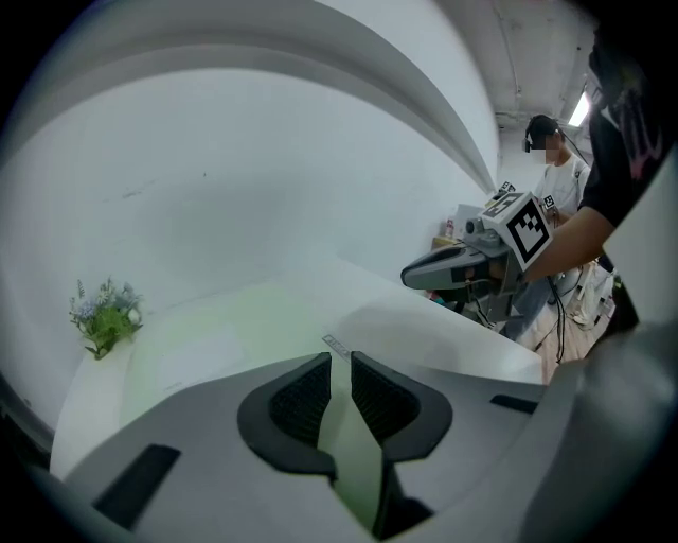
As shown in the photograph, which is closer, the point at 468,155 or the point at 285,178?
the point at 285,178

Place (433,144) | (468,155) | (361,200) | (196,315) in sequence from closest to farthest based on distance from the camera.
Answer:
(196,315) < (361,200) < (433,144) < (468,155)

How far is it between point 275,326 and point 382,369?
24.0 centimetres

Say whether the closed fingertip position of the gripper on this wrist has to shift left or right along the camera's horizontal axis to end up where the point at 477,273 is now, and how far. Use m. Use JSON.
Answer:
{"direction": "right", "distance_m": 0.157}

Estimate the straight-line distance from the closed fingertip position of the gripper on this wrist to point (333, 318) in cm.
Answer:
18.7

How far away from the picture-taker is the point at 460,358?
0.651 feet

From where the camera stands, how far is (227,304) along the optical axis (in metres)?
0.319

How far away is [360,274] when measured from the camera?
1.480 feet

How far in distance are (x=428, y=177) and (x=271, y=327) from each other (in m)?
1.008

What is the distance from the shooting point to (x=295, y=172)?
1.243 ft

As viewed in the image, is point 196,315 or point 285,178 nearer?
point 196,315

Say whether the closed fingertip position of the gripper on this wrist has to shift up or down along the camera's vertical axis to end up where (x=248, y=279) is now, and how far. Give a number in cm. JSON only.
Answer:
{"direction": "up", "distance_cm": 3.4}

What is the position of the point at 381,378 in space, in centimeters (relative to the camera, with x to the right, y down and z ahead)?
(2.3, 5.6, 7.4)

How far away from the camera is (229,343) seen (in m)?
0.228

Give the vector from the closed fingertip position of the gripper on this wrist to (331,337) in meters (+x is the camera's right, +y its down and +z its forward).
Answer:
(-0.021, 0.055, 0.142)

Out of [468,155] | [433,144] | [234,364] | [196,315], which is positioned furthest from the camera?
[468,155]

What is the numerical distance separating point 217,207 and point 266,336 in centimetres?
30.6

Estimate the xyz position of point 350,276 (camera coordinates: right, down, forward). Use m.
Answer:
(0.031, 0.011, 0.441)

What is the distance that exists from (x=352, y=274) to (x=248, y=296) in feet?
0.913

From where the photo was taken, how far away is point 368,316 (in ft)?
0.971

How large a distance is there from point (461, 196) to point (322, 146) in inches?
55.39

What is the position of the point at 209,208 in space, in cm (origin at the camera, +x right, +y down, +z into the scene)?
(-29.3, -14.5, 28.9)

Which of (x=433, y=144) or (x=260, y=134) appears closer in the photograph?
(x=260, y=134)

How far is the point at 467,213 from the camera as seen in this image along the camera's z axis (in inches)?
31.85

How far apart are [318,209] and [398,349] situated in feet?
1.369

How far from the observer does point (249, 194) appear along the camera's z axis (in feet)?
1.097

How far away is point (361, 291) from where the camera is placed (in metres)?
0.374
